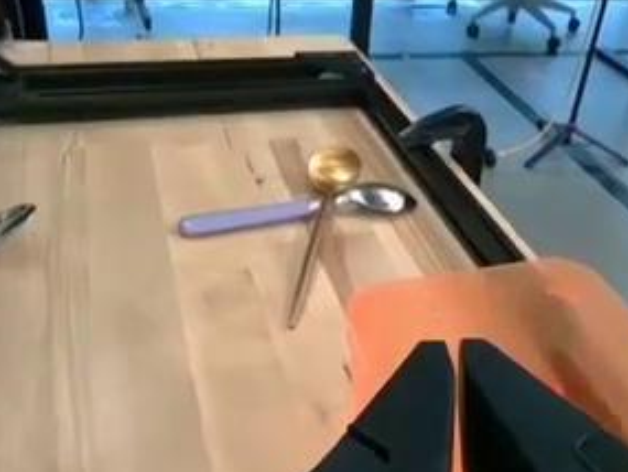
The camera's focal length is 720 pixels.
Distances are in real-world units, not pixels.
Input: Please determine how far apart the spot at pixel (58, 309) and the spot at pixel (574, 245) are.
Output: 73.9 inches
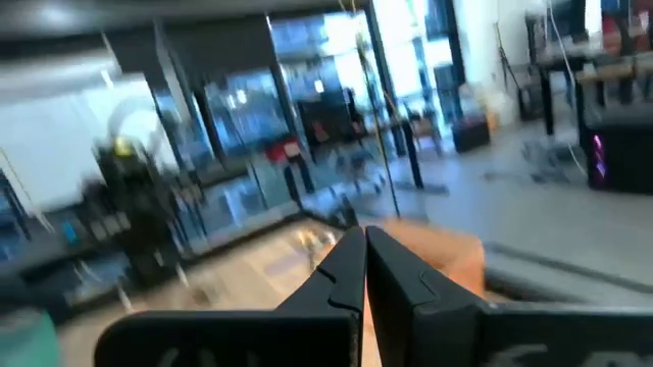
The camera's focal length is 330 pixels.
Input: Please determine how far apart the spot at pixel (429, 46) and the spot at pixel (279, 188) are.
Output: 119.3 inches
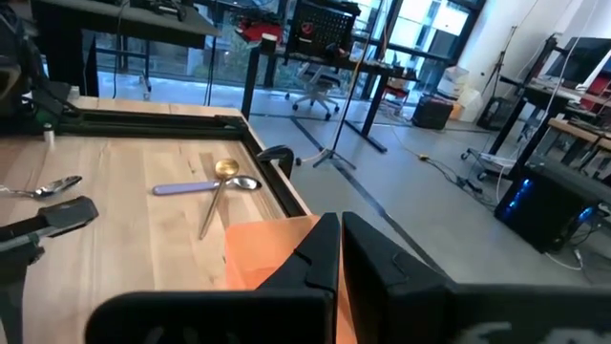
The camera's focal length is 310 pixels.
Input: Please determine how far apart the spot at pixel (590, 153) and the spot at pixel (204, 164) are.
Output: 129.1 inches
